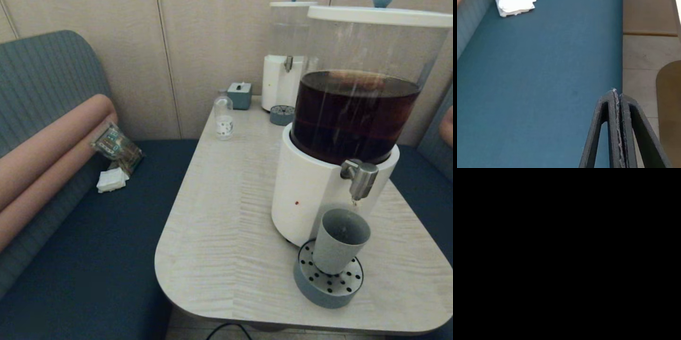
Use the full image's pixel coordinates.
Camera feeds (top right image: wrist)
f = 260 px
Operator: Would you say the spot at (594,5) lies more than 2000mm from where the camera is? Yes or no?
Robot: No
Operator: What's the depth to the spot at (470,147)? Measure in mm.
Robot: 642mm
Operator: For this image, is the camera closer to the spot at (597,23) or not, when compared with the spot at (556,104)? Yes or no?
Robot: No
